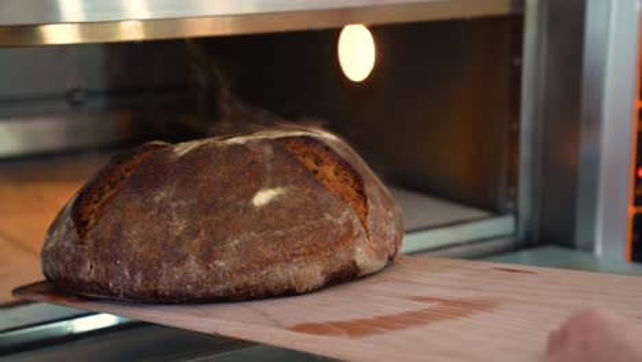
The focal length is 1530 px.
Is the oven light at pixel (355, 52) or the loaf of bread at pixel (225, 220) the nearer one?
A) the oven light
B) the loaf of bread
Answer: B) the loaf of bread
What does the oven light at pixel (355, 52) measure lengthwise?
A) 6 cm
B) 11 cm
C) 3 cm
D) 2 cm
Answer: A) 6 cm
Along its longest axis, how long is the loaf of bread at pixel (225, 220)?
A) 29 cm
B) 62 cm
C) 131 cm
Answer: A) 29 cm
